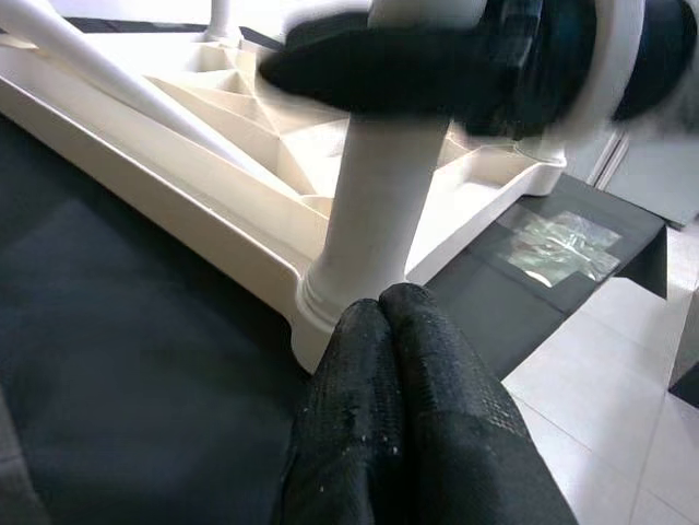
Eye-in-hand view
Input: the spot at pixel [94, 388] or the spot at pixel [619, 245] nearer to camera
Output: the spot at pixel [94, 388]
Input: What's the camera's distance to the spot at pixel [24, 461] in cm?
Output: 16.9 centimeters
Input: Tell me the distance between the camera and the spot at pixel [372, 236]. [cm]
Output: 17.6 centimeters
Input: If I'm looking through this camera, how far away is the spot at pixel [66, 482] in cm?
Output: 16.5 centimeters
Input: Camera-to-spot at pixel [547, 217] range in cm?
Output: 46.3 centimeters
